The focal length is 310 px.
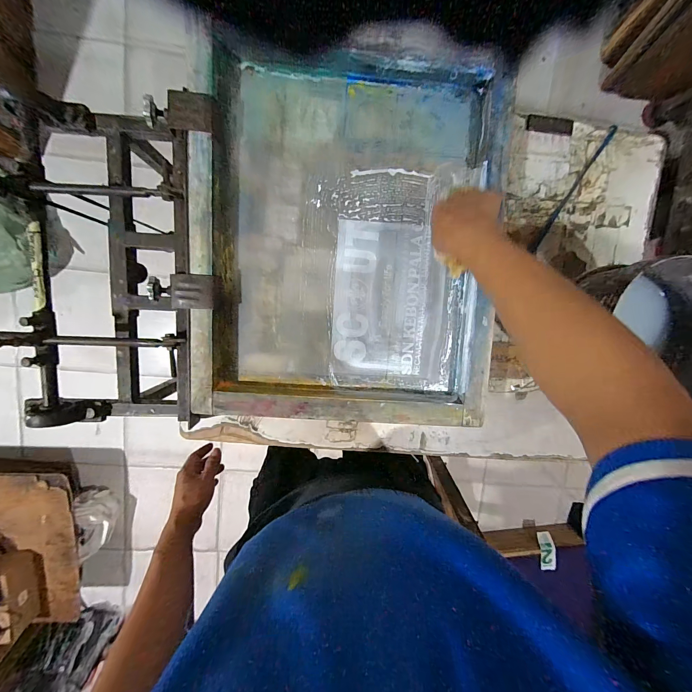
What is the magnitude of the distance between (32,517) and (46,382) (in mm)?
1035

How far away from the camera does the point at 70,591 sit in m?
1.167

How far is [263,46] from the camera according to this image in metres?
0.461

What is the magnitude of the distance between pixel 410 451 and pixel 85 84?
1.682 meters

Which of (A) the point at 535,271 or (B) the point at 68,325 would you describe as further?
(B) the point at 68,325

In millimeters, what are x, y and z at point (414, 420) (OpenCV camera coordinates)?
(112, 122, 504)

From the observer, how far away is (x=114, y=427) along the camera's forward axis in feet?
4.305

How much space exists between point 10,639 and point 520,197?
205.5cm

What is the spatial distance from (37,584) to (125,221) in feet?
4.815

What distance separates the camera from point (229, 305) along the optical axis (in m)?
0.504

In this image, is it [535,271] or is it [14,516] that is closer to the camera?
[535,271]

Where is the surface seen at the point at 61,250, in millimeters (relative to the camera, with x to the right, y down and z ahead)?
(-1086, -366, 1179)

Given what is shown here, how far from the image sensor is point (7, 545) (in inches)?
43.42

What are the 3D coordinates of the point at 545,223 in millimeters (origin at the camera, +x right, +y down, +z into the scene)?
(349, -214, 541)

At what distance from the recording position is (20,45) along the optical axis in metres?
1.093

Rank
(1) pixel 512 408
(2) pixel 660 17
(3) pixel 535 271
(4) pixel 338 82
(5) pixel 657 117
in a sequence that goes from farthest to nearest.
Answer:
(5) pixel 657 117, (2) pixel 660 17, (1) pixel 512 408, (4) pixel 338 82, (3) pixel 535 271

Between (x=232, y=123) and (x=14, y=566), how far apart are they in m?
1.569

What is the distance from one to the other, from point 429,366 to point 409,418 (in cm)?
9.8

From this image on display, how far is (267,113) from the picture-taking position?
1.593 ft

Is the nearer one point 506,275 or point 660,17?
point 506,275

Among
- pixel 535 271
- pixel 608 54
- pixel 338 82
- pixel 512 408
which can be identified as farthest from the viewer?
pixel 608 54

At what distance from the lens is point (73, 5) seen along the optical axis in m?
1.124

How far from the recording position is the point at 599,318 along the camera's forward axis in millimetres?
247
